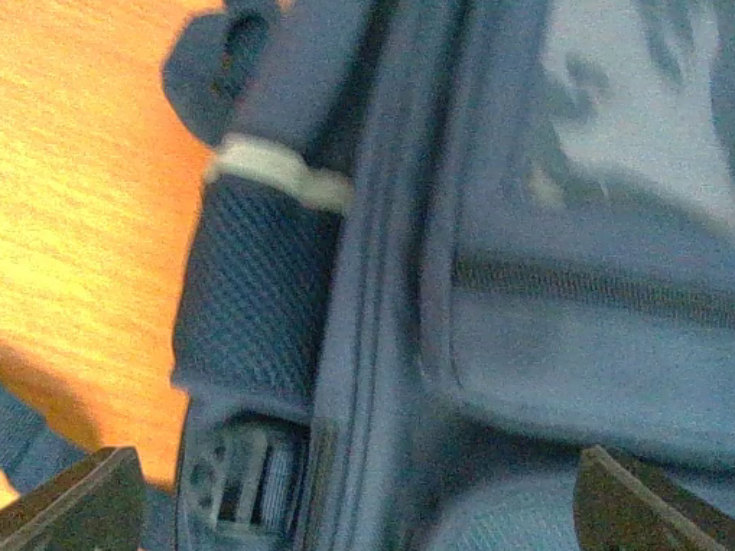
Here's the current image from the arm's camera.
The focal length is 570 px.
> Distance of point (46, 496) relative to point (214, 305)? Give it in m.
~0.09 m
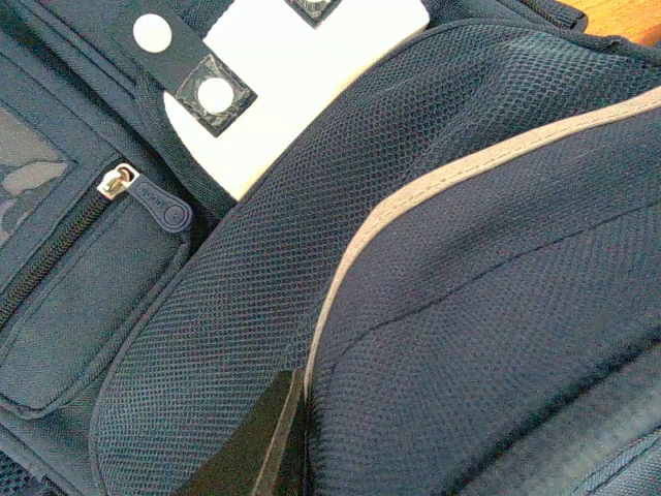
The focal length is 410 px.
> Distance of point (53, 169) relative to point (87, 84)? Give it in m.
~0.05 m
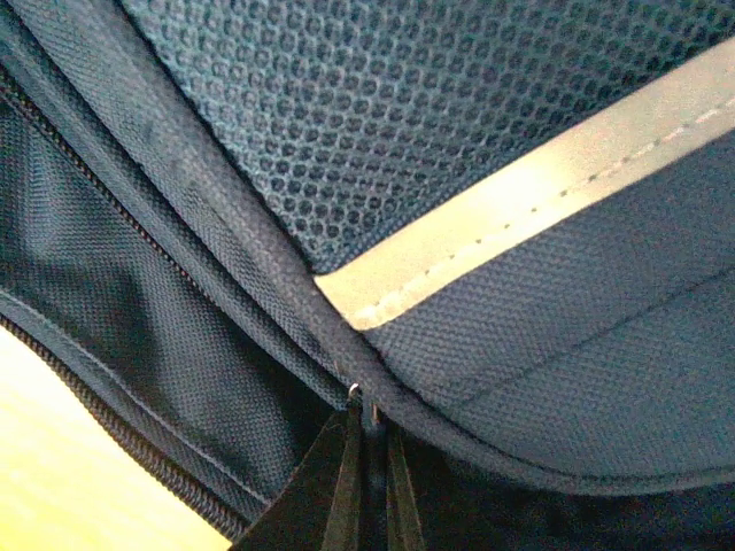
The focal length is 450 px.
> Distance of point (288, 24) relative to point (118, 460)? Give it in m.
~0.15 m
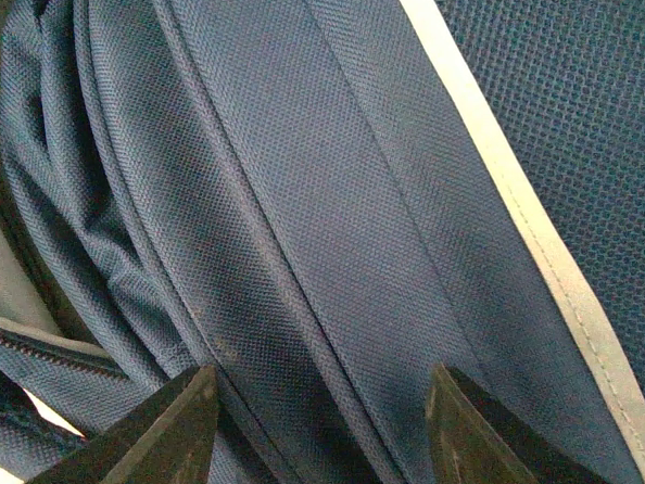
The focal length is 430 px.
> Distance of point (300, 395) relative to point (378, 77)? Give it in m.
~0.07 m
